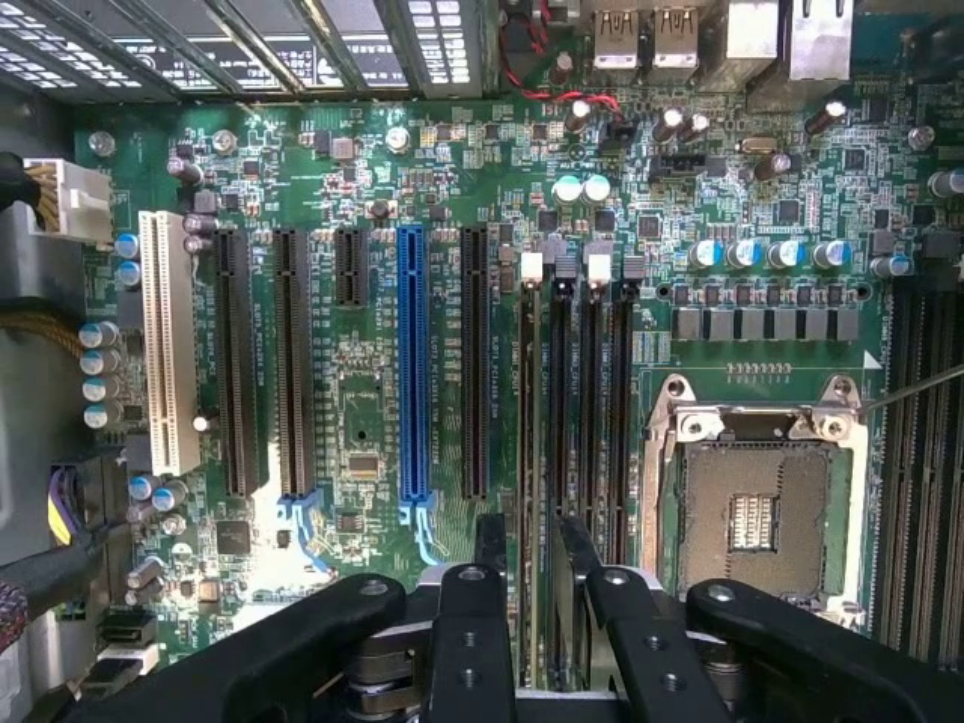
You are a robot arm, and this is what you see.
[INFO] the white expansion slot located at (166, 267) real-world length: 83mm
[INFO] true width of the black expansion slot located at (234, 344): 12mm
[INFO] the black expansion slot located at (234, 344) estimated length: 86mm
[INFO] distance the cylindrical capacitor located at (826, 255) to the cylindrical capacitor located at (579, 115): 90mm
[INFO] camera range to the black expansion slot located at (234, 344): 192mm
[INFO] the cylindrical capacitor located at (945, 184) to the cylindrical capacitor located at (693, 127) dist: 86mm
